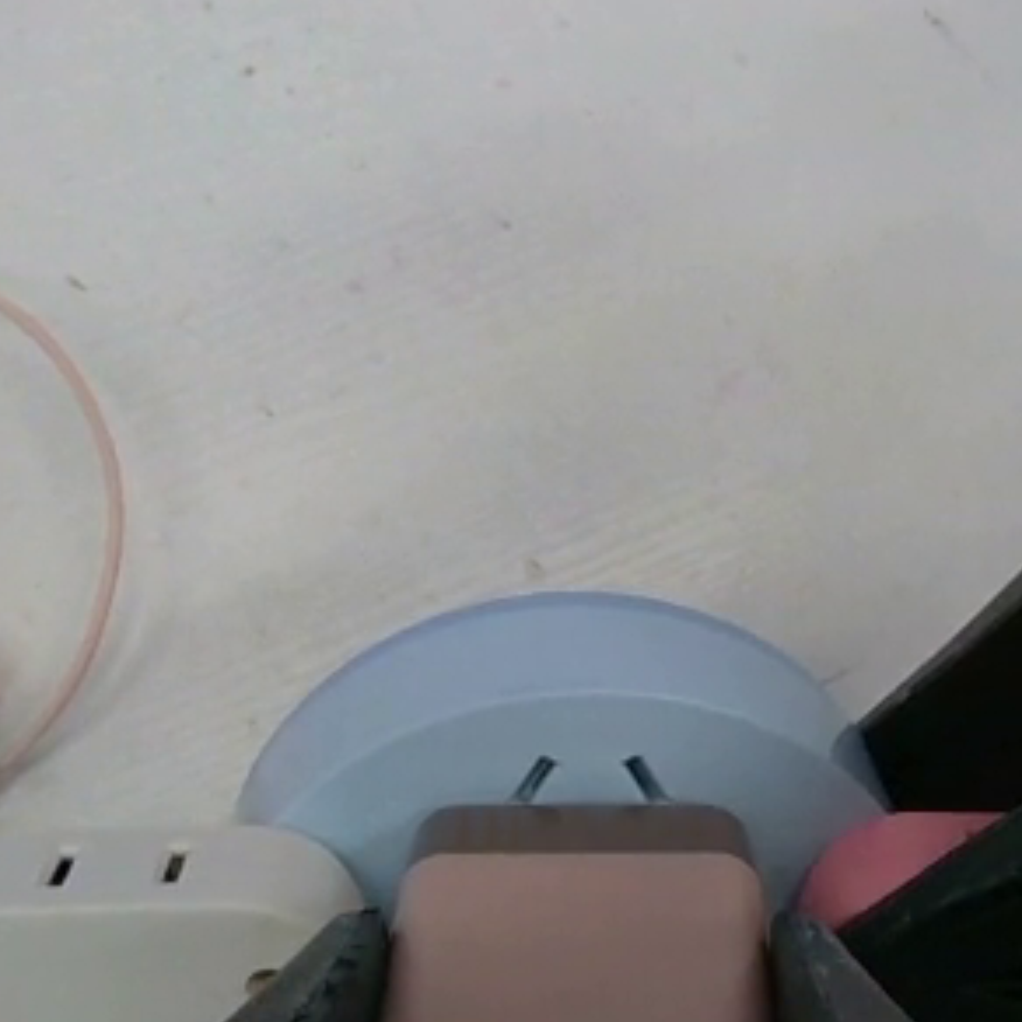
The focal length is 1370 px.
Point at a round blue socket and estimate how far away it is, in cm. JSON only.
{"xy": [554, 698], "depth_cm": 16.5}
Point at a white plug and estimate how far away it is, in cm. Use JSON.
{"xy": [57, 967], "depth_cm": 15.6}
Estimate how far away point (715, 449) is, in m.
0.362
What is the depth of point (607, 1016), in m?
0.132
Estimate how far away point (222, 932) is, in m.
0.155
